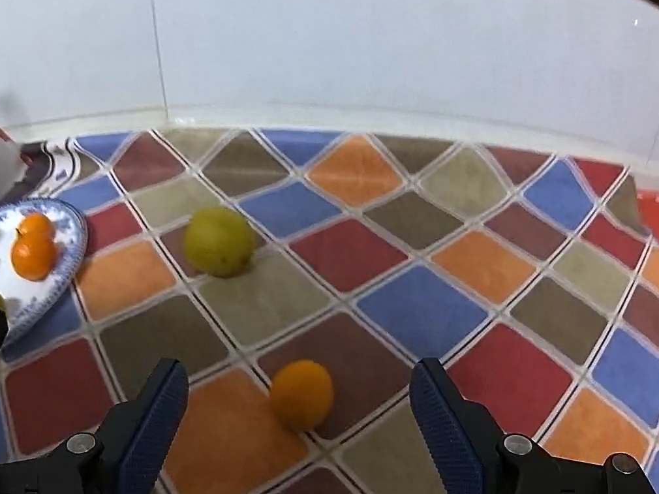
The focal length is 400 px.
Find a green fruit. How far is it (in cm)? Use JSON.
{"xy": [218, 236], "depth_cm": 26.3}
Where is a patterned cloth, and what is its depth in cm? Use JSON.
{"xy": [522, 268], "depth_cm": 29.0}
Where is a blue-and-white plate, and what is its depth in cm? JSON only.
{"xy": [30, 301], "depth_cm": 25.5}
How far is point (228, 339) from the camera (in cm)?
24.4
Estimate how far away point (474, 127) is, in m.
0.376
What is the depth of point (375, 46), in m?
0.341
